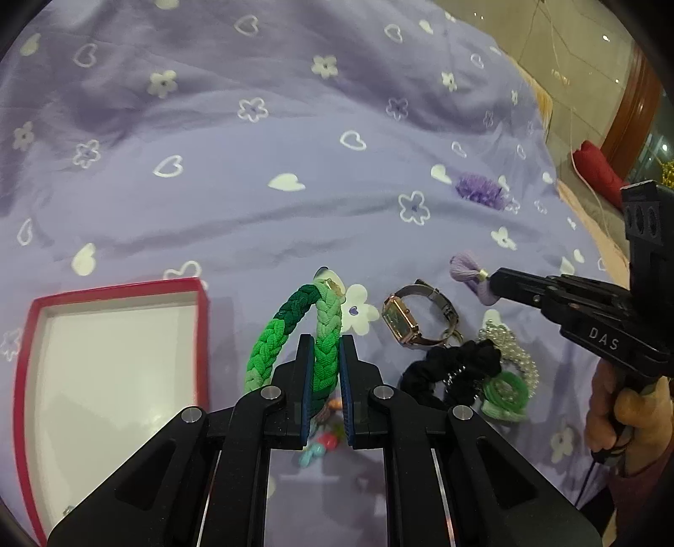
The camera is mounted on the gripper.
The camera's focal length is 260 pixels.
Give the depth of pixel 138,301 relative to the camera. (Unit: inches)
6.9 inches
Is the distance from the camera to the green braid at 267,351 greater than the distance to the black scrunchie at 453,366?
nope
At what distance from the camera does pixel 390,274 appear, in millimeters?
224 millimeters
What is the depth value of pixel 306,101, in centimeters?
32.5 centimeters
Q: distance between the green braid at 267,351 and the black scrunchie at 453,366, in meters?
0.128 meters
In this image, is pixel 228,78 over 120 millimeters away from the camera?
yep
